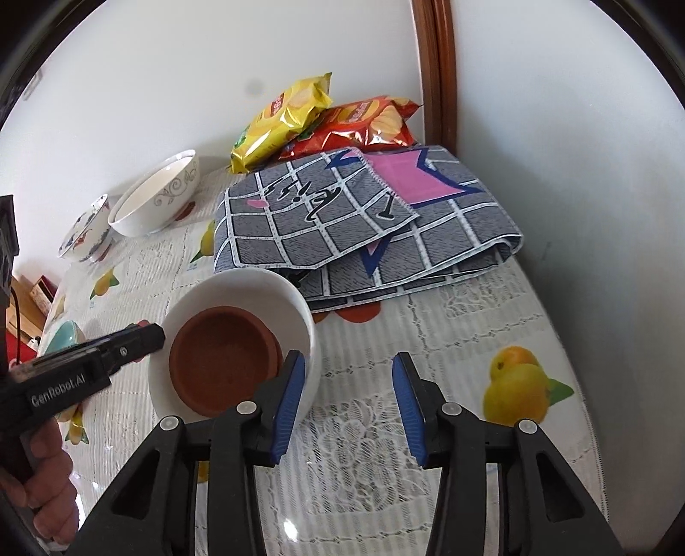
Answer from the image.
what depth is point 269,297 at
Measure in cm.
16.5

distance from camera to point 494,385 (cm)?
15.2

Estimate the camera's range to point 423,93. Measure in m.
0.391

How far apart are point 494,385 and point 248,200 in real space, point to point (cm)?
27.6

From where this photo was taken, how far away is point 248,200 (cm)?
25.0

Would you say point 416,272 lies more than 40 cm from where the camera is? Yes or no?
no

